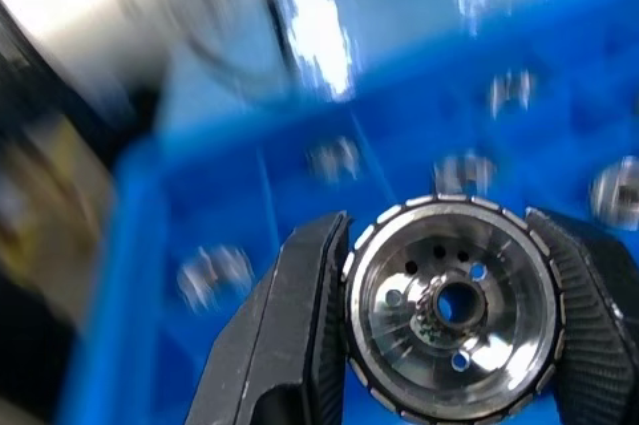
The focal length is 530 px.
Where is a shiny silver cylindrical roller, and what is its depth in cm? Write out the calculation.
Position in the image: (456, 318)
Endpoints: (346, 316), (561, 307)
Size in the image = √((561 − 346)² + (316 − 307)²) = 215 px
Physical size ≈ 3.2 cm
Depth = focal length × physical size / size in the image = 530 × 3.2 / 215 = 7.9 cm
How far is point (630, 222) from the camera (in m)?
0.20
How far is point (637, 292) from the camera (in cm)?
7.1
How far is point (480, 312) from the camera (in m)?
0.08
